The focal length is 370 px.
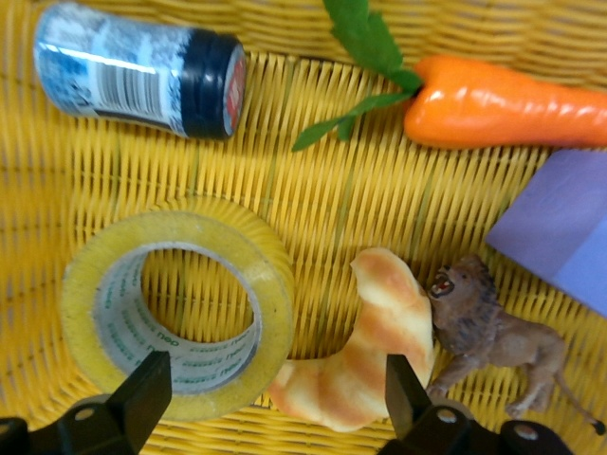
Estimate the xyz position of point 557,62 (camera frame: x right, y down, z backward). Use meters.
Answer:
(0.117, -0.078, -0.169)

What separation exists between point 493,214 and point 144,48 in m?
0.196

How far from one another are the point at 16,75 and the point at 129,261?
104 millimetres

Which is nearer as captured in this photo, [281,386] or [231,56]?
[231,56]

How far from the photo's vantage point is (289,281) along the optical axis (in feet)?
0.675

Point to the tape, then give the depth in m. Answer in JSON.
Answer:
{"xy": [175, 313], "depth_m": 0.232}

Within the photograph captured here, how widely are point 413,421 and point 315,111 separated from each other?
155 millimetres

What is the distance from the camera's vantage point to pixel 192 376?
19.9 centimetres

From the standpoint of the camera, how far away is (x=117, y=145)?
0.207 metres

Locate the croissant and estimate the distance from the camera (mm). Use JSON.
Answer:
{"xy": [365, 351], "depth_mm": 202}

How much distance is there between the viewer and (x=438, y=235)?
215 millimetres

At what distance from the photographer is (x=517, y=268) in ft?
0.712

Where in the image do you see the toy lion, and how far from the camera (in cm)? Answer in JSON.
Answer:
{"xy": [498, 341], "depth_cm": 19.5}

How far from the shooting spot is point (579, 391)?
0.221 meters

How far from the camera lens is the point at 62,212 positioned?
213 mm

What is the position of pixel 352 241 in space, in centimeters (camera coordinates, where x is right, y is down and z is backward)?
(2.7, 0.7, -21.7)

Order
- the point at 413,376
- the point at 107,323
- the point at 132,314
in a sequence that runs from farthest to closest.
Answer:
the point at 132,314, the point at 107,323, the point at 413,376

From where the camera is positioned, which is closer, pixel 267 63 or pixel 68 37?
pixel 68 37

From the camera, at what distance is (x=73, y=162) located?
21.1 centimetres

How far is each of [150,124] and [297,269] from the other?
0.365 ft
